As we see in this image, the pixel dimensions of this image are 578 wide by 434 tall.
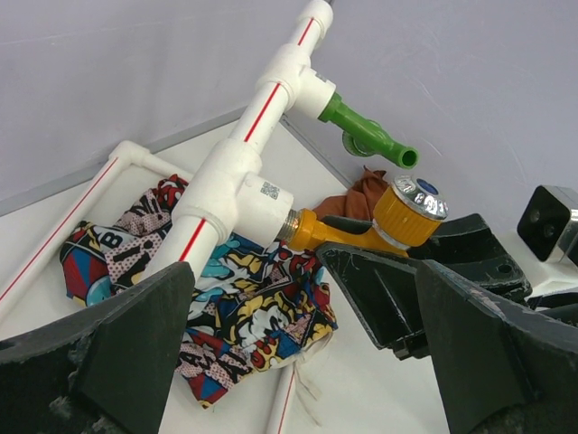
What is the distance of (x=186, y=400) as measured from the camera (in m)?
0.51

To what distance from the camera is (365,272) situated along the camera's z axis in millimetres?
237

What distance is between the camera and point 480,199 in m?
0.77

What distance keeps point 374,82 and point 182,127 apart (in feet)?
1.30

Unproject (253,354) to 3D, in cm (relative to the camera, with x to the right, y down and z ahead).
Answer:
(-4.8, 18.9, 53.7)

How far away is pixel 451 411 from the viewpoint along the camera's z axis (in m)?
0.11

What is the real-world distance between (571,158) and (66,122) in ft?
2.60

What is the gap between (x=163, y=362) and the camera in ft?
0.40

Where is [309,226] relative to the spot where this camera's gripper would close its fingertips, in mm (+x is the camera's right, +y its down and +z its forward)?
(7, -13, 86)

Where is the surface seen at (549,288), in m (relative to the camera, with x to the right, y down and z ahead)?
(0.168, 0.046, 0.242)

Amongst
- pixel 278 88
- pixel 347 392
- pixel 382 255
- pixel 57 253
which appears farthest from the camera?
pixel 347 392

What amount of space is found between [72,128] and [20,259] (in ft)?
0.64

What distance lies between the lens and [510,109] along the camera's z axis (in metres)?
0.66

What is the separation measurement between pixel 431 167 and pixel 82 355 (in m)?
0.81

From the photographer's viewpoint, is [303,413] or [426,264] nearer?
[426,264]

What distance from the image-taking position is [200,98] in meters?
0.75

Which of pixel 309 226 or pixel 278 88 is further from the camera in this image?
pixel 278 88

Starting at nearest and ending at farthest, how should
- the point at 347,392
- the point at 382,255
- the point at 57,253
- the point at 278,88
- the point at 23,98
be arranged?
1. the point at 382,255
2. the point at 278,88
3. the point at 23,98
4. the point at 57,253
5. the point at 347,392

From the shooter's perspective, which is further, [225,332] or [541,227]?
[225,332]

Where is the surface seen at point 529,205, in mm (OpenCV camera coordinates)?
(168, -8, 264)

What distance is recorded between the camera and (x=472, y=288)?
10.8cm

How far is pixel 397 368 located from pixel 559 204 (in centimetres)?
49.5

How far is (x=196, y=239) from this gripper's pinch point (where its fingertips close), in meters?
0.07

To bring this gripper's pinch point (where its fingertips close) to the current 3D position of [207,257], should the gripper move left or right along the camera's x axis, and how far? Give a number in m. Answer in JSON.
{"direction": "left", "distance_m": 0.048}

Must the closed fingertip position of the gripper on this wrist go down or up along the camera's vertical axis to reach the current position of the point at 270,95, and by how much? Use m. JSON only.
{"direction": "up", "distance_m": 0.108}

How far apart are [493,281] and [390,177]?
0.68 metres

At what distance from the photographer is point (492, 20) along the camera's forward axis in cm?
61.7
